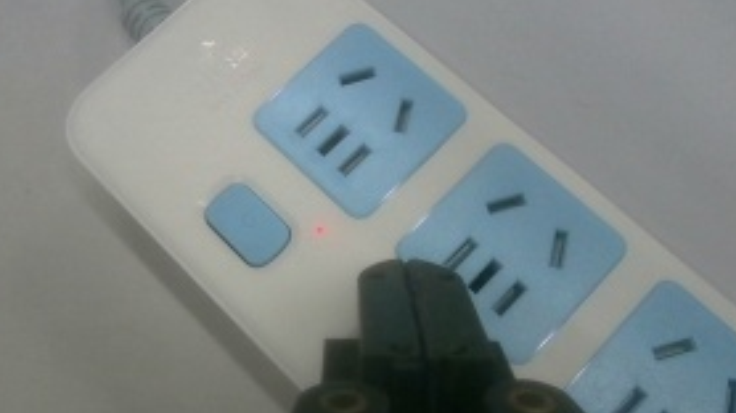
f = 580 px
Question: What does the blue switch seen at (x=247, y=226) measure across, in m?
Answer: 0.011

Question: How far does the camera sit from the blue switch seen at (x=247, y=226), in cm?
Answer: 11.8

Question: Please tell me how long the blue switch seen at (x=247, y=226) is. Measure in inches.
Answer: 0.7

